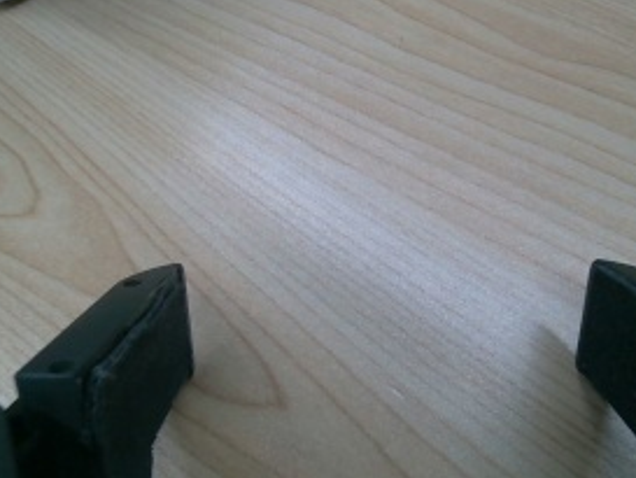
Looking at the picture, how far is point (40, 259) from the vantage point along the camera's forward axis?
0.378 feet

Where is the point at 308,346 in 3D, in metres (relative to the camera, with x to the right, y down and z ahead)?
(-0.002, 0.022, 0.102)

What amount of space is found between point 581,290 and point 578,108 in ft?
0.178

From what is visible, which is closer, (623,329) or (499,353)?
(623,329)

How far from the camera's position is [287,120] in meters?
0.133

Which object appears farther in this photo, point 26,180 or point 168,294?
point 26,180

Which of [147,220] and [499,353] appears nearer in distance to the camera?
[499,353]

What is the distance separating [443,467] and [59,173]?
0.110 m

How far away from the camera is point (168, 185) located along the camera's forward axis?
0.124 meters

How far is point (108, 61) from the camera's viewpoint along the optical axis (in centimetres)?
14.7

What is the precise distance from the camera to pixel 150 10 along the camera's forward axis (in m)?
0.159

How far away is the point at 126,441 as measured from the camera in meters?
0.064

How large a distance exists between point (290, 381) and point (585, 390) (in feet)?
0.189

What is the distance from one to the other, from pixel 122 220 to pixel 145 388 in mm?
60

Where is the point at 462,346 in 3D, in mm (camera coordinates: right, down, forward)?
(29, 22, 100)

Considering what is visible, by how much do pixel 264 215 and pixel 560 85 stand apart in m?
0.089

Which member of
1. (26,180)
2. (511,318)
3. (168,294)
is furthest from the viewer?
(26,180)

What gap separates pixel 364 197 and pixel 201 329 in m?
0.048

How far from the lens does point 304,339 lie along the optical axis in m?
0.103

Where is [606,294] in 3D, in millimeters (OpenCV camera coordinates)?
(46, 9, 77)

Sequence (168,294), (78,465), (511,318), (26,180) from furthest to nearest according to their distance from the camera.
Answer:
(26,180) → (511,318) → (168,294) → (78,465)

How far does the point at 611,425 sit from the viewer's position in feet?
0.298

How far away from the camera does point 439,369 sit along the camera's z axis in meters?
0.098
